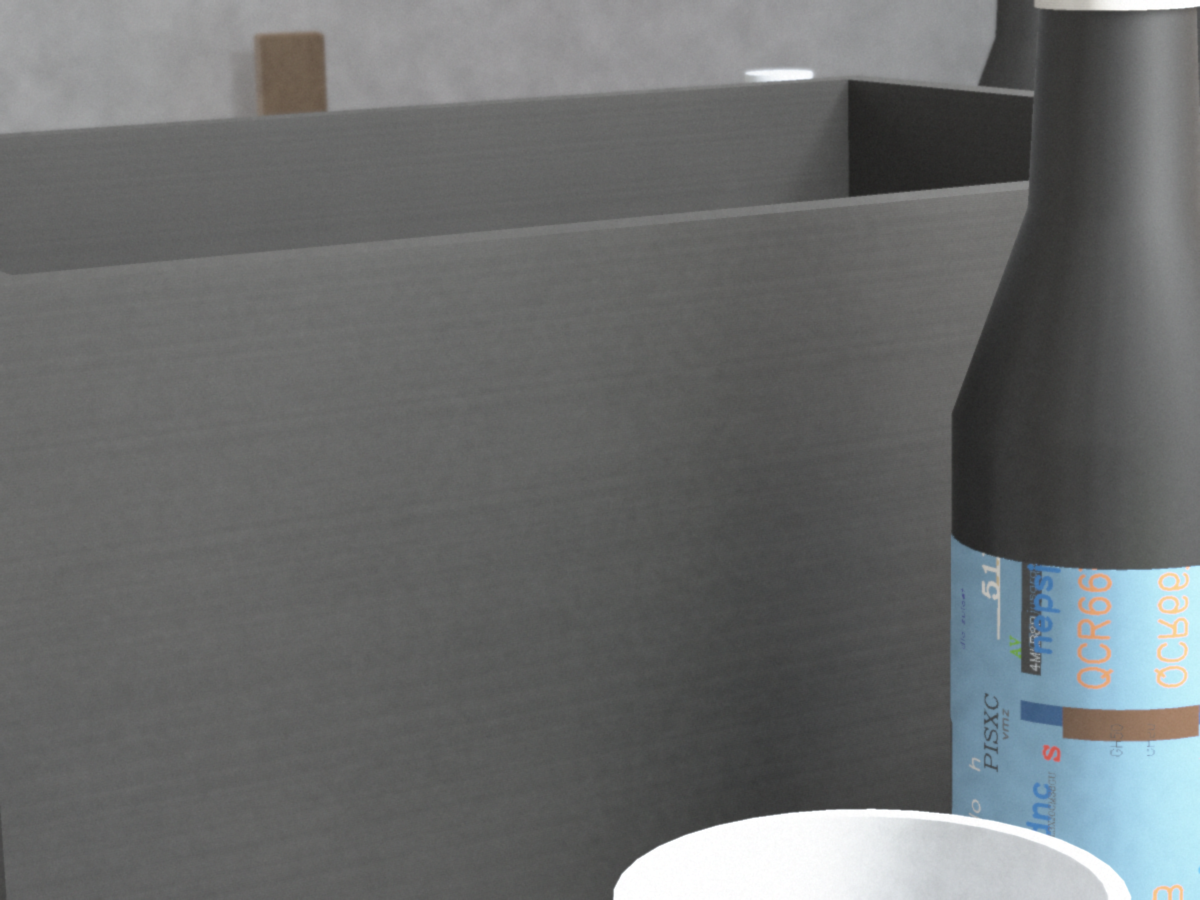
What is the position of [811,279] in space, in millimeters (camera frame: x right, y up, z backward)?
(44, 36, -600)

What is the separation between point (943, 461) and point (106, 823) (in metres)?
0.20

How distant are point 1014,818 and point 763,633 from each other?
0.299 feet

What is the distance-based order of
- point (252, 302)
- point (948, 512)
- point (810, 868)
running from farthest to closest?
1. point (948, 512)
2. point (252, 302)
3. point (810, 868)

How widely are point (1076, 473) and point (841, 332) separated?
10.2cm

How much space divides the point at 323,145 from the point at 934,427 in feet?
0.95

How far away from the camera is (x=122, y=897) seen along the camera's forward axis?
0.55m

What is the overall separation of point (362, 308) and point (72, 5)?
11.846ft

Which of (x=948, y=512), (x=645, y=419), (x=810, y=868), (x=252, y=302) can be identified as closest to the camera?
(x=810, y=868)

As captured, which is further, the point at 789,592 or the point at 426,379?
the point at 789,592

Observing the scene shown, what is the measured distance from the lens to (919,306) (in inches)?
24.23

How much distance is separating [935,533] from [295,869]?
161 mm

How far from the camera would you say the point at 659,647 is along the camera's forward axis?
597 mm

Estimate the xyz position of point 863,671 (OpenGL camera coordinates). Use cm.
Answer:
(5.7, -4.8, -62.4)

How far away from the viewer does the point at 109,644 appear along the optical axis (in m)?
0.54

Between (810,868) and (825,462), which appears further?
(825,462)

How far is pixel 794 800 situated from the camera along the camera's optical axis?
62.1 cm

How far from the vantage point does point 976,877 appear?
0.46 m

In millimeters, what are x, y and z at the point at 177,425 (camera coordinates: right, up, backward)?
(-79, 5, -535)

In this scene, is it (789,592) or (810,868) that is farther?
(789,592)

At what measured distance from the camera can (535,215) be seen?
89.2 centimetres

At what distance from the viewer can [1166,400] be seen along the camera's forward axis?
513 mm

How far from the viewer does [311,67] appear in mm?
3902
